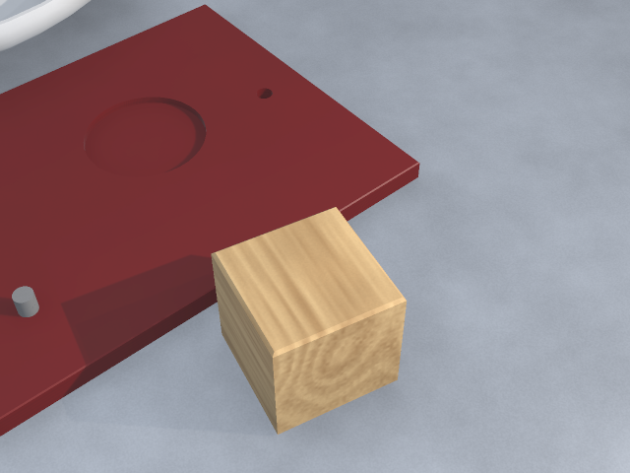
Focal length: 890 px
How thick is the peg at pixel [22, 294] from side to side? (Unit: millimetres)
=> approx. 8mm
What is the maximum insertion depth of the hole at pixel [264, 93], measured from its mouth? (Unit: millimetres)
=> approx. 5mm
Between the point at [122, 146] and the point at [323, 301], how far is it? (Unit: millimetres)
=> approx. 157mm
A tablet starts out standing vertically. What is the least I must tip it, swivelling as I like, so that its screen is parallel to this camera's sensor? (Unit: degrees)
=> approx. 47 degrees
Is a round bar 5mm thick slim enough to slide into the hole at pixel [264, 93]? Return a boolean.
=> true
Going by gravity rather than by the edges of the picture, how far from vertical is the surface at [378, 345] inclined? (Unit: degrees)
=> approx. 0 degrees
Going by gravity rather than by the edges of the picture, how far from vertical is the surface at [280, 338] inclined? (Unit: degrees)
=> approx. 90 degrees
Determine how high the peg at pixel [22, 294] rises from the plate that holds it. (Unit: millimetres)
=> approx. 9mm
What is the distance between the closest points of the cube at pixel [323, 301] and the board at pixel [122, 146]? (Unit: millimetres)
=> approx. 15mm
